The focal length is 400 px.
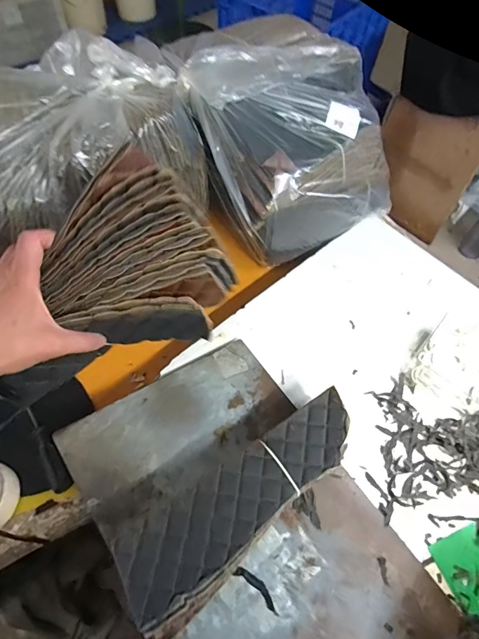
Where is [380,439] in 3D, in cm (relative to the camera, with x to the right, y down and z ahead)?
(16.9, 14.4, 47.7)

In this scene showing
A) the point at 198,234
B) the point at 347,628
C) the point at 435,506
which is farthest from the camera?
the point at 435,506

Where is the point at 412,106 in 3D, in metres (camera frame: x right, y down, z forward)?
(0.599, -0.737, 1.375)

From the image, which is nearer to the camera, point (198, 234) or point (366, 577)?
point (198, 234)

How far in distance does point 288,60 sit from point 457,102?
37.44 inches

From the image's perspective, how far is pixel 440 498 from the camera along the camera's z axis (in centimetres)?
44.4

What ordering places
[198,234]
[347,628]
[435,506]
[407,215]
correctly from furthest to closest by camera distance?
[407,215] → [435,506] → [347,628] → [198,234]

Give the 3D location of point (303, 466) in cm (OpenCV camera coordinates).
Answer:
(6.5, 15.0, 40.5)

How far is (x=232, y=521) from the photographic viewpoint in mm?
372

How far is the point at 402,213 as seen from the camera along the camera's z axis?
1.629 metres

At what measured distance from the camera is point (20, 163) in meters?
0.480

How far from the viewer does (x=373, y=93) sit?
1.587m

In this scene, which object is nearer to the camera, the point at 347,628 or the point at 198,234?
the point at 198,234

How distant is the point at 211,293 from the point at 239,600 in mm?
302

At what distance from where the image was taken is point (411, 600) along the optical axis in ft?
1.293

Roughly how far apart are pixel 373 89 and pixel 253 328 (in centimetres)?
148.2

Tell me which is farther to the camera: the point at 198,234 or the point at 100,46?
the point at 100,46

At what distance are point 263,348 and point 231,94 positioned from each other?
34.7 centimetres

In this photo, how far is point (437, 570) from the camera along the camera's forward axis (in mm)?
410

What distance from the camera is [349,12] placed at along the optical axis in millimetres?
1199

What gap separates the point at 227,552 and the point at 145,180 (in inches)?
12.99

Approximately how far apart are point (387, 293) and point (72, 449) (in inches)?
18.51

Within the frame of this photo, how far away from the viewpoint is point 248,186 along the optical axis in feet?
1.833
